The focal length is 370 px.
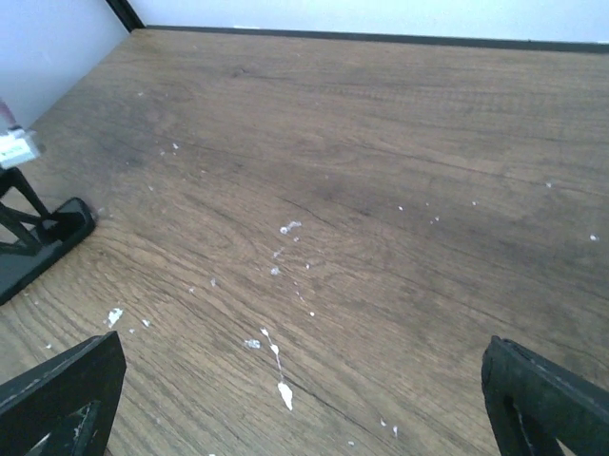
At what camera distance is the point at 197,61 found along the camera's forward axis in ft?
1.990

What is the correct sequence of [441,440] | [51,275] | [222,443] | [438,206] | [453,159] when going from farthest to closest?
[51,275] > [453,159] > [438,206] > [222,443] > [441,440]

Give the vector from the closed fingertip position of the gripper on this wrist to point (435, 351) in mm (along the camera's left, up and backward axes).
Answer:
(-92, -53, -165)

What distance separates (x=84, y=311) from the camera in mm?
387

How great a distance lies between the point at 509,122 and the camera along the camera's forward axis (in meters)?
0.345

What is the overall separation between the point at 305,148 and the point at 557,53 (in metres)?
0.272

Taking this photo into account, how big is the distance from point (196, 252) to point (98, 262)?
5.16 inches

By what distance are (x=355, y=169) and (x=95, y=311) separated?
0.999 ft

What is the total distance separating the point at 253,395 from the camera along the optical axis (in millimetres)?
284

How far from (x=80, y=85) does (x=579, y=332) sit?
83.9 centimetres

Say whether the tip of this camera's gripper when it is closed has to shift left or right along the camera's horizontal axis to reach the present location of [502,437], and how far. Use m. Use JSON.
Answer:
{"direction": "right", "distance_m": 0.044}

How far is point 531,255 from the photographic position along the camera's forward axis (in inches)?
10.79

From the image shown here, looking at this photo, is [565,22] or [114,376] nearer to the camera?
[114,376]

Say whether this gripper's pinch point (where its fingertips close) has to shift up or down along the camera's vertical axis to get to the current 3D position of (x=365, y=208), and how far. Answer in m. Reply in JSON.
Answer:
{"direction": "up", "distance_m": 0.052}

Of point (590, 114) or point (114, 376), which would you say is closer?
point (114, 376)

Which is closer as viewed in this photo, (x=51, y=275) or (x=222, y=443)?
(x=222, y=443)

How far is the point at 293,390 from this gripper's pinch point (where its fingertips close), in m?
0.202

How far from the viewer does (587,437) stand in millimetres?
60

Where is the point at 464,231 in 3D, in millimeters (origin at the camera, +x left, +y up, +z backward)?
(-132, -3, -301)

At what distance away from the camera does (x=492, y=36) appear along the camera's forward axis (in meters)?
0.433

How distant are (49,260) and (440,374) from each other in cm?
44.3

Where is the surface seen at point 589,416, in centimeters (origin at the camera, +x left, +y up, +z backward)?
(-4.7, -3.1, -6.1)

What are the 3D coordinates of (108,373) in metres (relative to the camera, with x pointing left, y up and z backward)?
(0.046, -0.035, -0.087)

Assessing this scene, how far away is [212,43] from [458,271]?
556 millimetres

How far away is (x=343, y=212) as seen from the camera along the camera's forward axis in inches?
13.79

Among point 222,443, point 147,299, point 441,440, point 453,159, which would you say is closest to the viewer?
point 441,440

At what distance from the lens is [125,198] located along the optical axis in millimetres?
470
